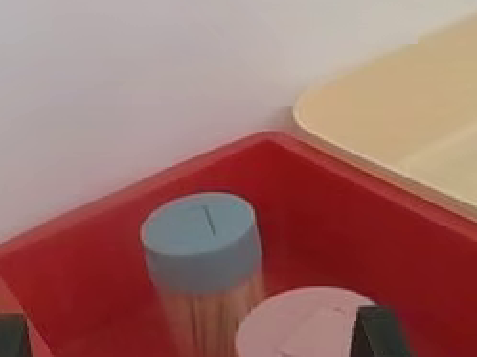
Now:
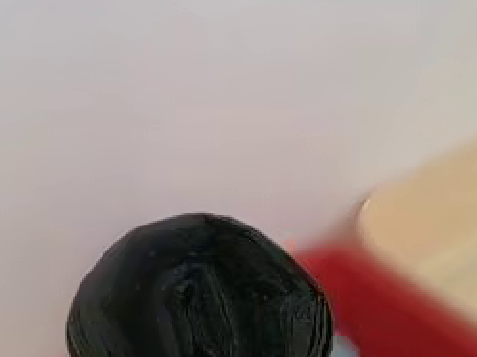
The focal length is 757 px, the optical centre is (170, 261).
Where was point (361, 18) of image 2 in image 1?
out of view
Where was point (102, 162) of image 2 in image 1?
out of view
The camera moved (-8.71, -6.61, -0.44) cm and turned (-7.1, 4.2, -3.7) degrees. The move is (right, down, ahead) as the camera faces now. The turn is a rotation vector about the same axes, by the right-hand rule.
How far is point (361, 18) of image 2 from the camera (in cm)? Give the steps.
Same point in image 1: out of view, so can't triangulate
Depth ≈ 39.4 cm
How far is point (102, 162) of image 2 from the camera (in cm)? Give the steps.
Same point in image 1: out of view, so can't triangulate
Depth ≈ 35.4 cm
